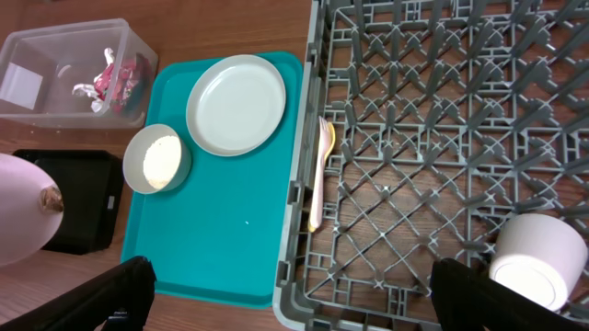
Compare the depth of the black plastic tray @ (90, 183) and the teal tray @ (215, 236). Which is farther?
The black plastic tray
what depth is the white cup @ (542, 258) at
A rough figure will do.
261 mm
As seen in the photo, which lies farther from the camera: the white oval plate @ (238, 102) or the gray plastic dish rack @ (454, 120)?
The white oval plate
